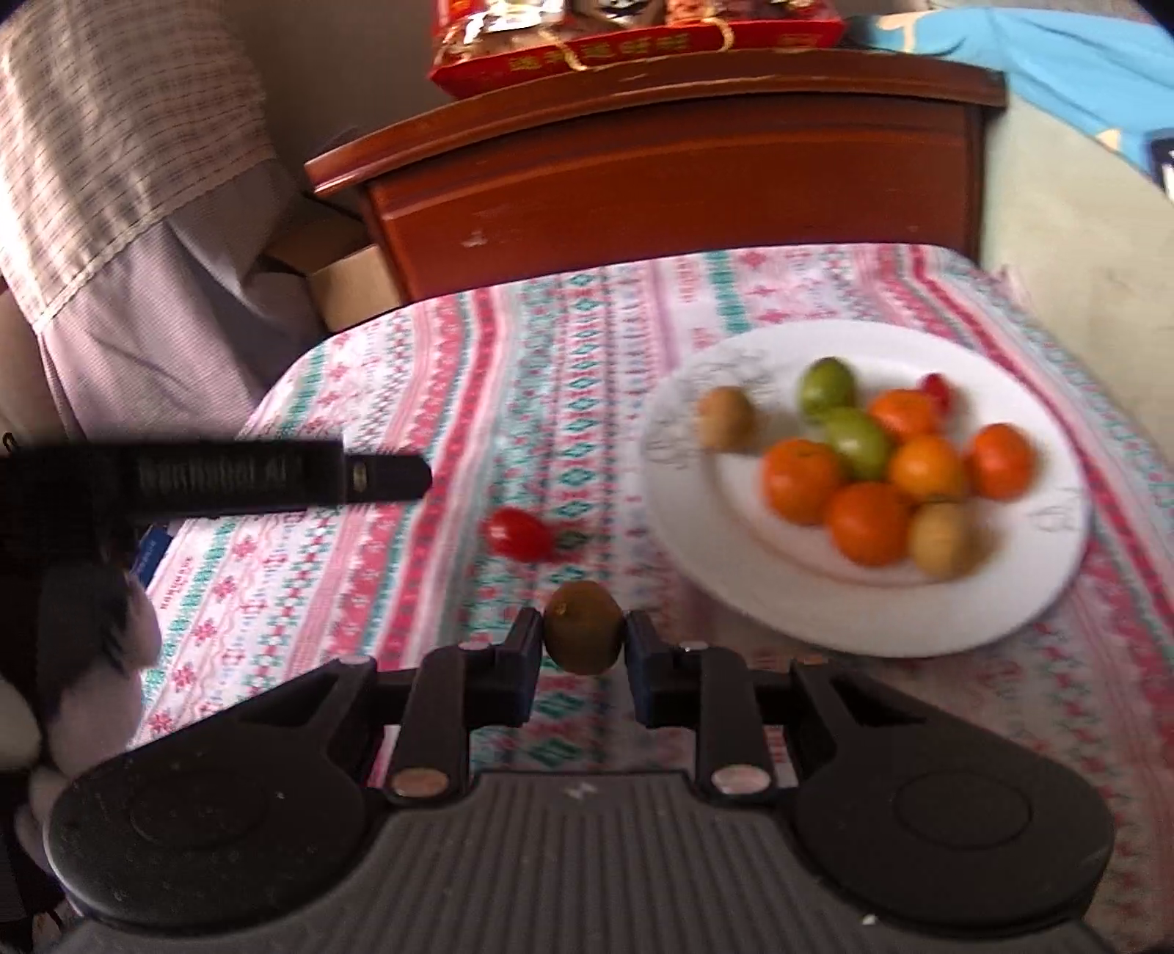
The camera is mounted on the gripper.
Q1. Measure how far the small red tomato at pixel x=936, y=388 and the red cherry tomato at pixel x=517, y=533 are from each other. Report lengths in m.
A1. approximately 0.200 m

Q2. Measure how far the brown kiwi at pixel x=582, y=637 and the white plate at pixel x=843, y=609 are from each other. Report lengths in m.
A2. approximately 0.088 m

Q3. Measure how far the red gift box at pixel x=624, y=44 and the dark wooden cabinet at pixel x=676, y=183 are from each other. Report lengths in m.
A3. approximately 0.238 m

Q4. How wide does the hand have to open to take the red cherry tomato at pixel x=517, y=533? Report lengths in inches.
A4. approximately 0.8 in

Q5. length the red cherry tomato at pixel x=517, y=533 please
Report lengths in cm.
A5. approximately 3.0 cm

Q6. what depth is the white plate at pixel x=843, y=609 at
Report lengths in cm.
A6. approximately 15.9 cm

